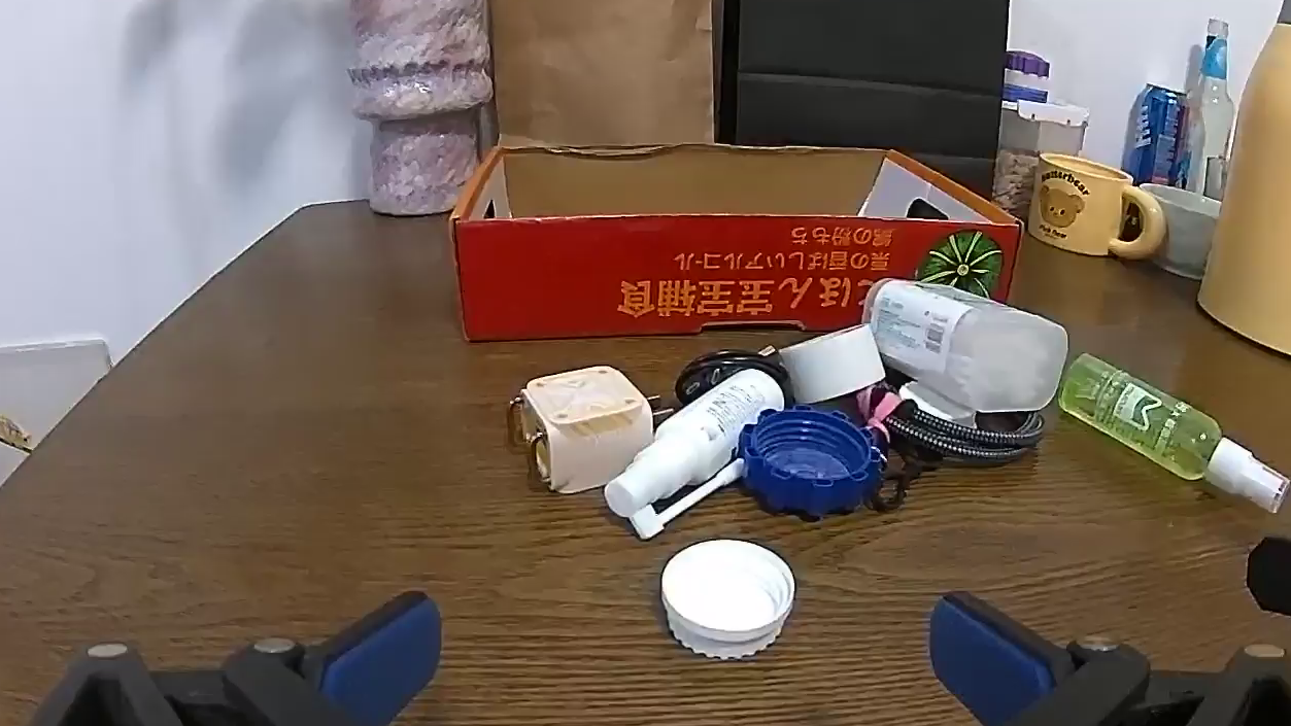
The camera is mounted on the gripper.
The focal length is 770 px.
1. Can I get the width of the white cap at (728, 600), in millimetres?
41 millimetres wide.
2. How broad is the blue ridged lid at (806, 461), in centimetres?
5.5 centimetres wide.
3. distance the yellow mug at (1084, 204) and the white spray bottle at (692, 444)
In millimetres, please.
Looks like 520 millimetres.
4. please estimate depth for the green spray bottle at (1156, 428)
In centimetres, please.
About 31.2 centimetres.
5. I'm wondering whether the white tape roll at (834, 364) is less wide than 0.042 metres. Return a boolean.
true
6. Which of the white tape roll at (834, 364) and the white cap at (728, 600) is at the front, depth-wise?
The white cap.
